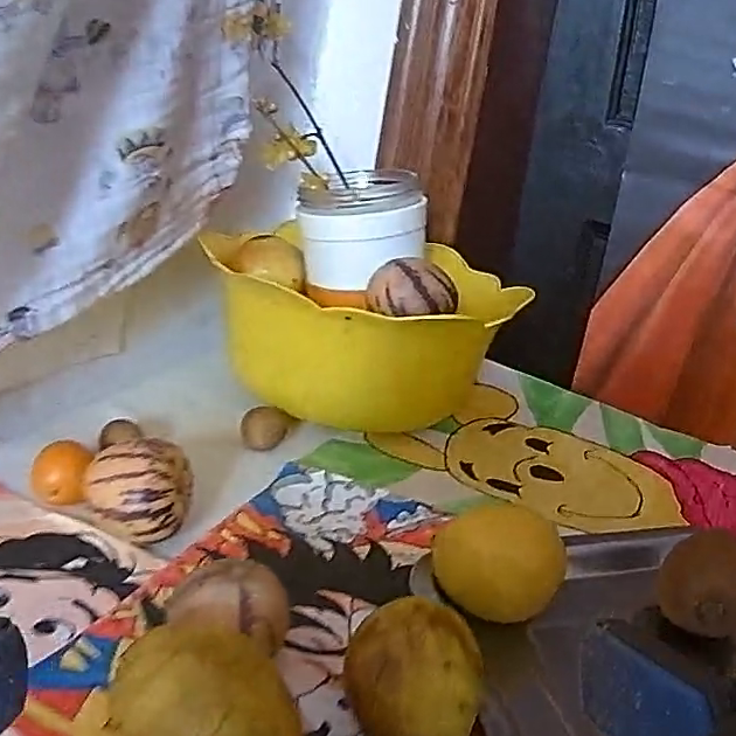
When the yellow round fruit @ column 500, row 562 is dragged toward the photo's centre, which side of it trails, left or right?

right

Which direction, right or left as seen by the camera, moves the white jar horizontally farther from the yellow round fruit @ column 500, row 562?

left

Zoomed in at the bottom of this image and scrolling up, which of the striped fruit @ column 409, row 287 or the yellow round fruit @ column 500, row 562 comes into view first?

the yellow round fruit

